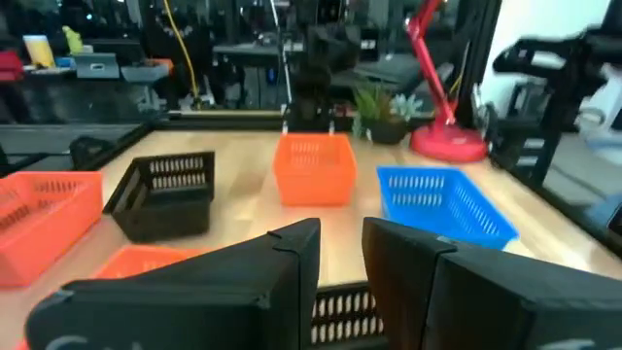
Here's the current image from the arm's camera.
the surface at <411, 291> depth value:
6.9 cm
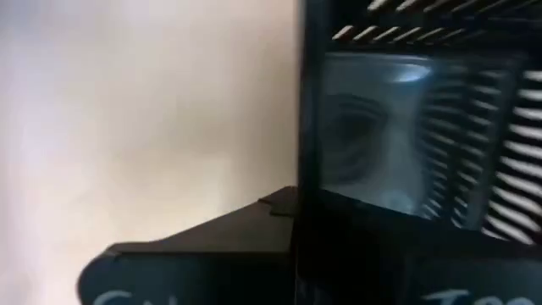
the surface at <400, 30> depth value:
10.5 cm
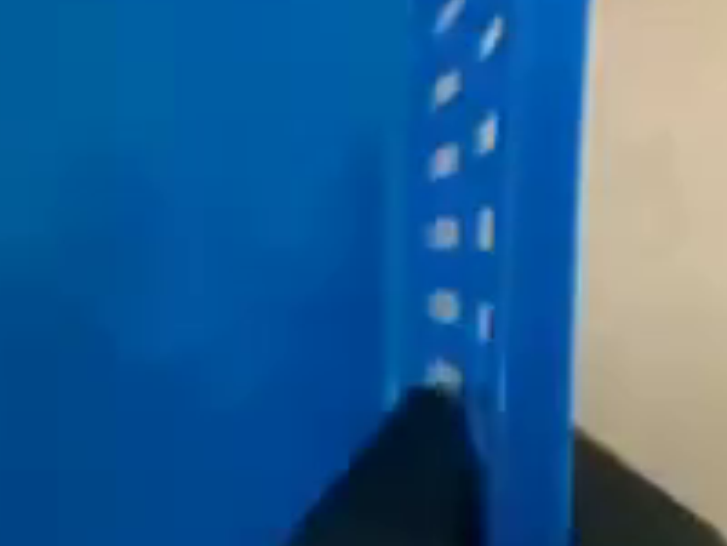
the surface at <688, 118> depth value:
14.0 cm
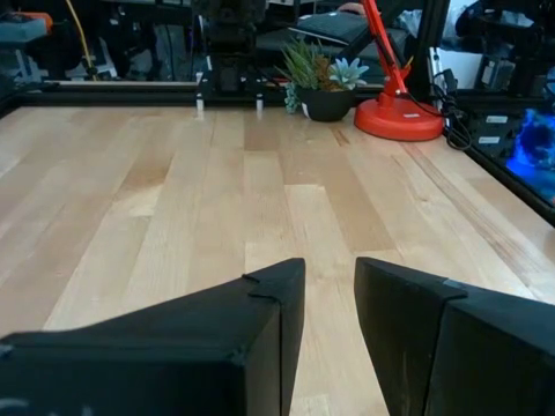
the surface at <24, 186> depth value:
42.3 cm
